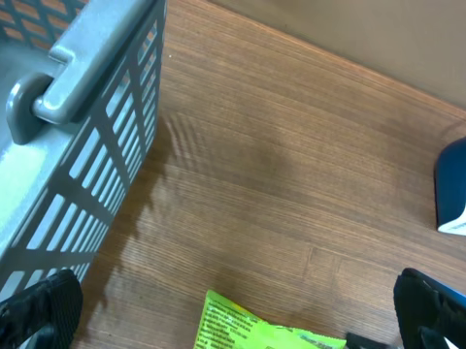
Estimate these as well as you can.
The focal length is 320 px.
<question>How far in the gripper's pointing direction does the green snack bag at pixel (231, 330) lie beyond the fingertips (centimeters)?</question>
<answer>13.9 cm</answer>
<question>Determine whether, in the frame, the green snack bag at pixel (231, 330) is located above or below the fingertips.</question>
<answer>below</answer>
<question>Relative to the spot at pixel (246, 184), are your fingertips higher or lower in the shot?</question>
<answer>lower</answer>
